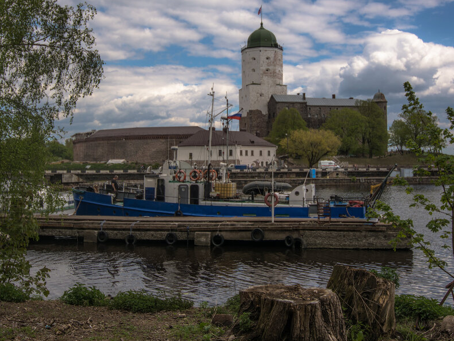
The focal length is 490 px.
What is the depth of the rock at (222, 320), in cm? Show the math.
Edge pixels: (211, 320), (233, 320)
Real size ≈ 32.8 cm
Apparent size = 233 - 211 = 22 px
Distance = focal length * real size / apparent size = 490 * 32.8 / 22 = 730.5 cm
